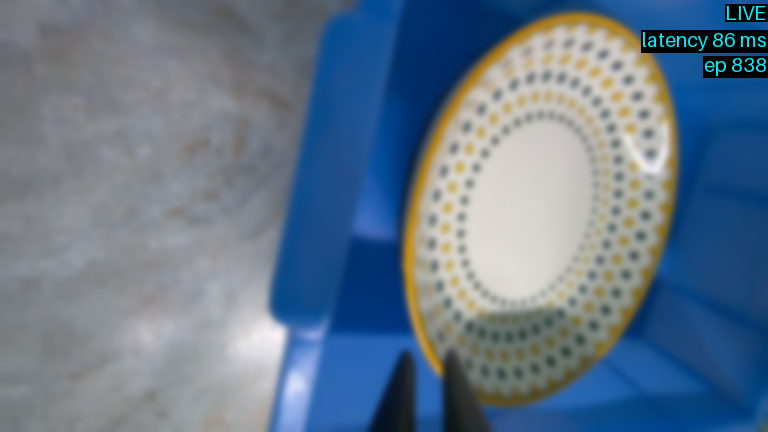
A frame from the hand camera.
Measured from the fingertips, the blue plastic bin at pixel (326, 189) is 5.8 cm away.
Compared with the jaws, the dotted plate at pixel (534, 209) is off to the right.
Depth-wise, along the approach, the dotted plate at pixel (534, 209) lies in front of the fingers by 11.1 cm.
